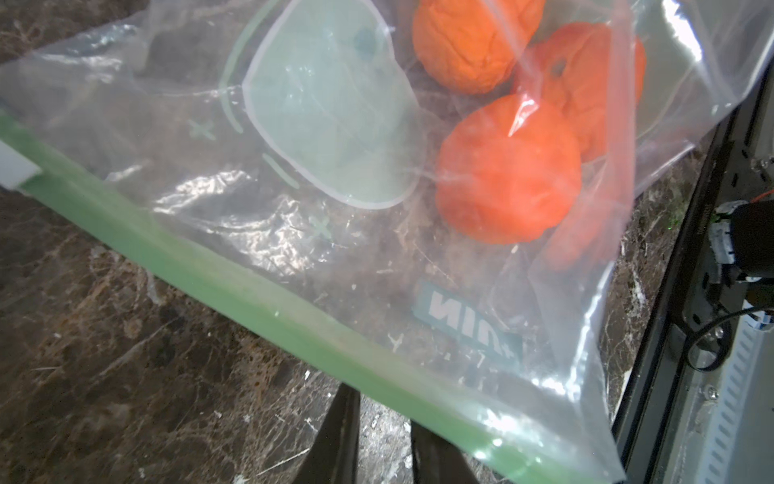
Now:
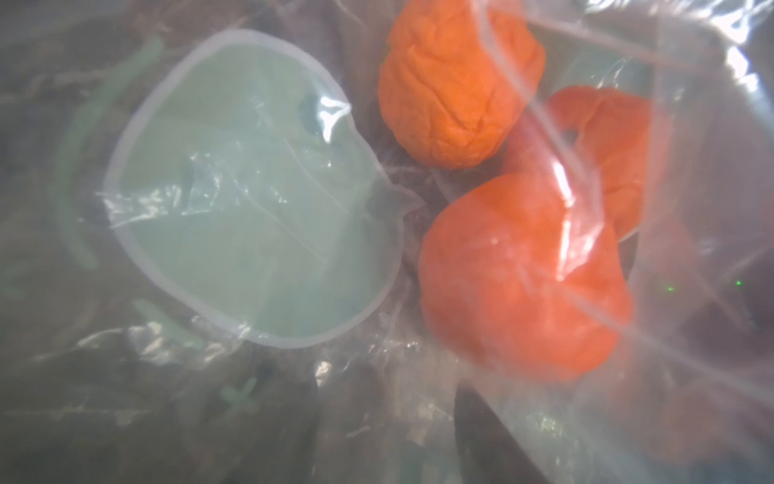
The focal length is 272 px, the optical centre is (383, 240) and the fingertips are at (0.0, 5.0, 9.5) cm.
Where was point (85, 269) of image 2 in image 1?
[237, 132]
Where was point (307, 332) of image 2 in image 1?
[360, 199]
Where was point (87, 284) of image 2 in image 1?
[238, 141]
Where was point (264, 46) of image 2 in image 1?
out of view
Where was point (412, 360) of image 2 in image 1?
[424, 235]
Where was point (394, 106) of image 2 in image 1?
[423, 49]
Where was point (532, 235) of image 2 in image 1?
[504, 122]
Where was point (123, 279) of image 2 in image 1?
[255, 142]
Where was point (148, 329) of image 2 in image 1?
[269, 172]
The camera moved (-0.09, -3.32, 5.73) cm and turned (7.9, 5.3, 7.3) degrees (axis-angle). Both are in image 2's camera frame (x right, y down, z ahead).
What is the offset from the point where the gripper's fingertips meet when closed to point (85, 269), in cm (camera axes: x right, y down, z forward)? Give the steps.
In image 1: (237, 132)
Lens distortion: small
With the camera's turn undone = (237, 132) rotated by (-7.9, -5.3, -7.3) degrees = (199, 189)
Parallax in x = 199 - 85 = 114 px
Pixels from centre = 199 - 383 = -184 px
Depth = (focal length · move right - pixels from centre · move ahead) / parallax = (272 · (-0.09) - (-184) · 5.73) / 114 = (-24.48 - (-1054.32)) / 114 = 1029.84 / 114 = 9.0 cm
Right of the camera = (x - centre x) · depth / focal length = (85 - 383) · 9.0 / 272 = -9.9 cm
Down from the camera = (y - centre y) · depth / focal length = (269 - 240) · 9.0 / 272 = 1.0 cm
Offset = (right, down, depth) - fingertips = (-9.9, 1.0, 9.0) - (0.0, 5.0, 9.5) = (-9.9, -4.0, -0.5) cm
Would closing now pinch that exact spot? no
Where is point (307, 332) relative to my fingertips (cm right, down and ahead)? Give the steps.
In image 1: (360, 199)
Lens distortion: small, but non-square pixels can throw off triangulation
Depth ≈ 11.2 cm
Right of the camera ≈ -3.1 cm
Down from the camera ≈ 3.6 cm
Offset = (right, down, depth) - fingertips = (-3.1, 3.6, 11.2) - (0.0, 5.0, 9.5) = (-3.1, -1.4, 1.7) cm
Would closing now pinch that exact spot? no
